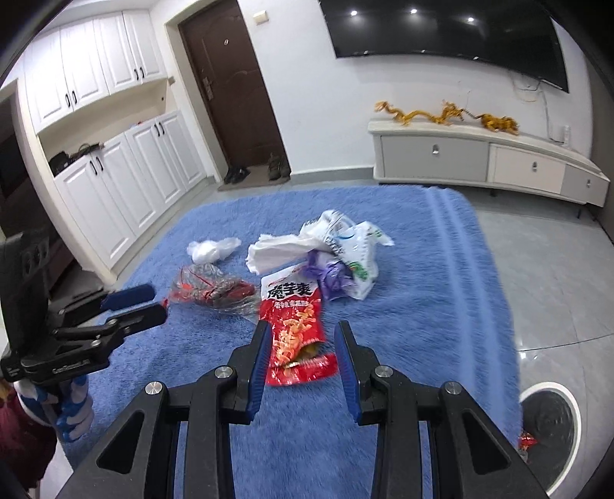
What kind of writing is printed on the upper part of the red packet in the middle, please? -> Large Chinese characters
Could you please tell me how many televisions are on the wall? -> There is one television on the wall.
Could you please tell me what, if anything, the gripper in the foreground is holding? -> Nothing
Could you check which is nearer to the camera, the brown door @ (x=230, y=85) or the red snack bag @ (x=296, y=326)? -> The red snack bag.
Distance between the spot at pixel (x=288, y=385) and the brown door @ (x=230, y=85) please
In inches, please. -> 96.0 inches.
